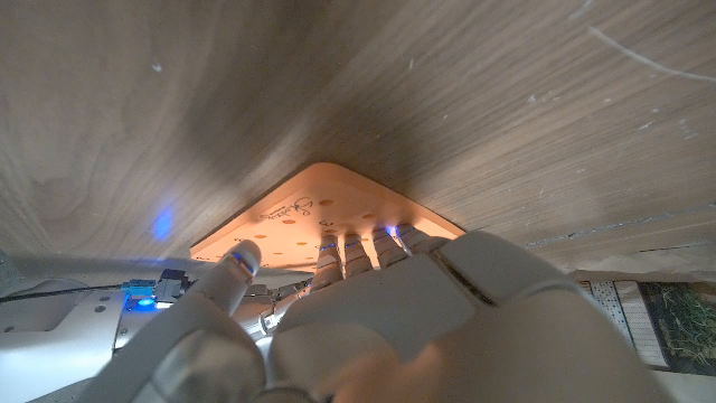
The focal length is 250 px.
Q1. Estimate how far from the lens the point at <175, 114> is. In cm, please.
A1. Looks like 9.9 cm.

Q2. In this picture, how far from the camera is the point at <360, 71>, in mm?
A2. Roughly 86 mm from the viewpoint.

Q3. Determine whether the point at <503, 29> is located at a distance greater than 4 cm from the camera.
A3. Yep.

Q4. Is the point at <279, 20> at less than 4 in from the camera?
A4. Yep.

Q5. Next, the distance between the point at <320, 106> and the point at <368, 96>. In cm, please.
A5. roughly 1.9 cm

